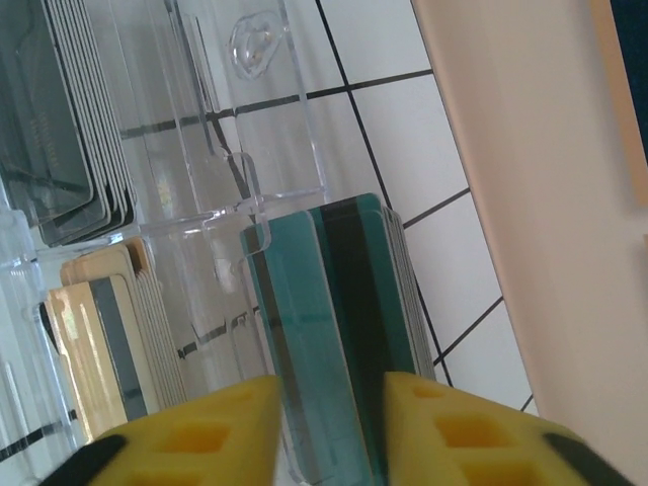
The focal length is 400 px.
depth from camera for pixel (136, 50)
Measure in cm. 18.2
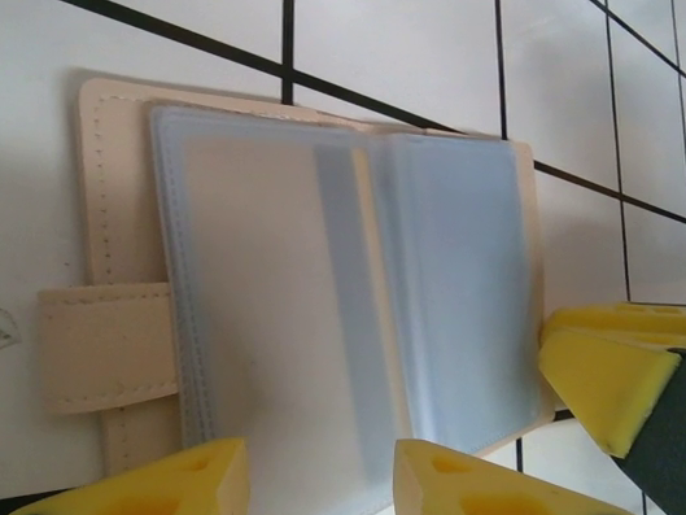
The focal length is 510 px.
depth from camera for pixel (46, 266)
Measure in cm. 9.4
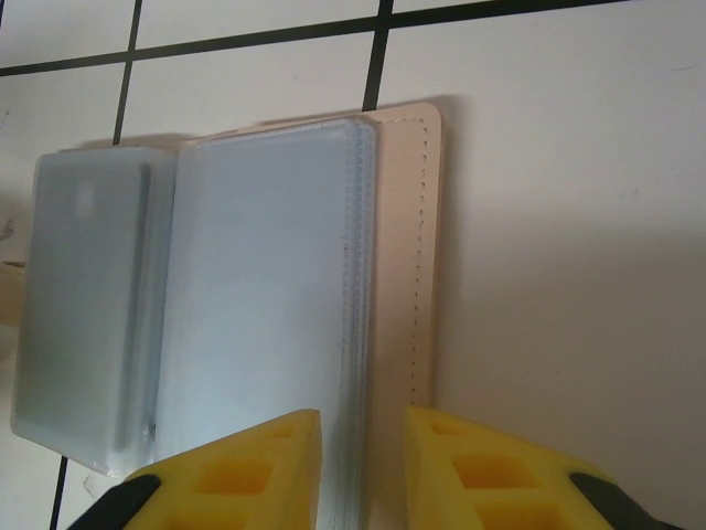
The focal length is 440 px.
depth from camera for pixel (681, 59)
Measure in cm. 8.0
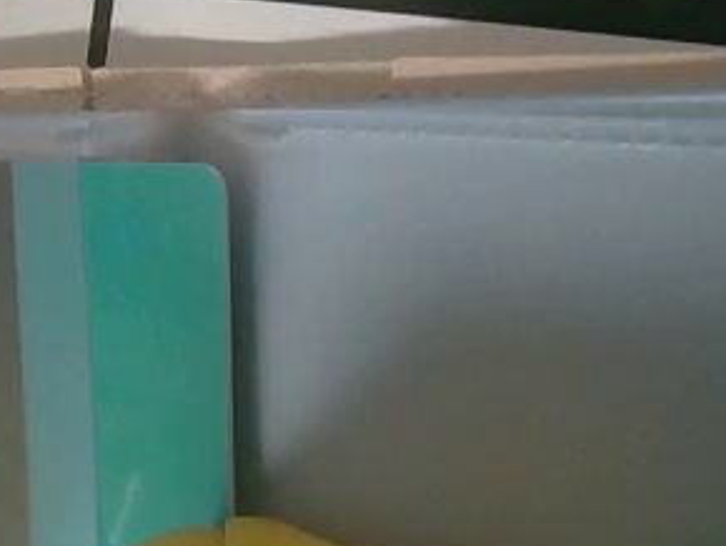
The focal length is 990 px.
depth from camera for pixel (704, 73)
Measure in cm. 7.7
